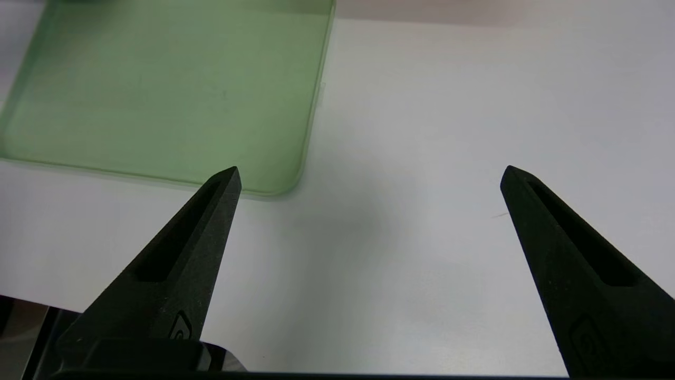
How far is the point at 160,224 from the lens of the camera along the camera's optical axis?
0.357 m

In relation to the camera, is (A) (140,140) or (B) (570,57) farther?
(A) (140,140)

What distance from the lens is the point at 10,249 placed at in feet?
1.221

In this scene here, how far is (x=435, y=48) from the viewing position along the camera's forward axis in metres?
0.367

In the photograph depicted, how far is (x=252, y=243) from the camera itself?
1.113ft

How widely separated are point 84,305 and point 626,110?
57.0 centimetres

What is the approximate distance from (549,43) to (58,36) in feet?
1.930

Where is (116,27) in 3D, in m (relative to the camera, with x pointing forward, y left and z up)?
(0.428, 0.283, 0.209)

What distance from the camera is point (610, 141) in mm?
320

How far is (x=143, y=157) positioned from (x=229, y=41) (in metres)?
0.165

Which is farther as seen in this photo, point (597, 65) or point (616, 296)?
point (597, 65)

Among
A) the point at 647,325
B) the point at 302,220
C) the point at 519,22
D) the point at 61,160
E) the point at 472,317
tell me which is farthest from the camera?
the point at 61,160

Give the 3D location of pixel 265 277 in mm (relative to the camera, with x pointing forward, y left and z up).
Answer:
(329, 72, -82)

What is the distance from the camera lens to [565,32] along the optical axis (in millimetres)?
353

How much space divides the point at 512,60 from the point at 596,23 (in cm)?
9.5

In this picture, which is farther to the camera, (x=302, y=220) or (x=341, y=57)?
(x=341, y=57)

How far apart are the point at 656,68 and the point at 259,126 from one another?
401 millimetres

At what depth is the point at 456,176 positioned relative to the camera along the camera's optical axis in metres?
0.330

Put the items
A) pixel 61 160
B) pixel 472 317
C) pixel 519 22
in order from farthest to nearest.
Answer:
1. pixel 61 160
2. pixel 519 22
3. pixel 472 317

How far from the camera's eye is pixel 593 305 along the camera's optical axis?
0.069 meters

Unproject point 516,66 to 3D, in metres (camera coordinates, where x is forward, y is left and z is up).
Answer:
(0.350, -0.182, 0.129)

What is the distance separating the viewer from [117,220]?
1.194 feet

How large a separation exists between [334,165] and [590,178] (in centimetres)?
24.0
